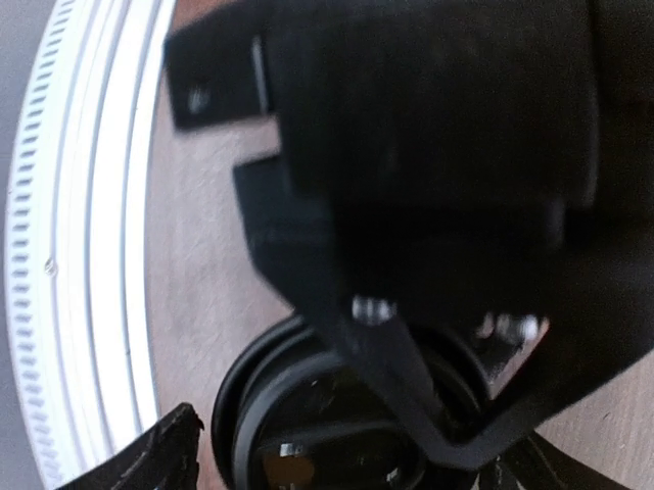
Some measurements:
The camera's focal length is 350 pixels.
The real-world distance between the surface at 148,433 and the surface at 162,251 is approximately 5.6 in.
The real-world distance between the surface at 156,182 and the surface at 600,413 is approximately 15.6 in.
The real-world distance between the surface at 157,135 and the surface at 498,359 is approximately 8.6 in.
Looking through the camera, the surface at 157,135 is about 7.7 in away.
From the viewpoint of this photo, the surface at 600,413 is 8.6 in away.
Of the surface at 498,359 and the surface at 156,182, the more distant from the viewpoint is the surface at 156,182.
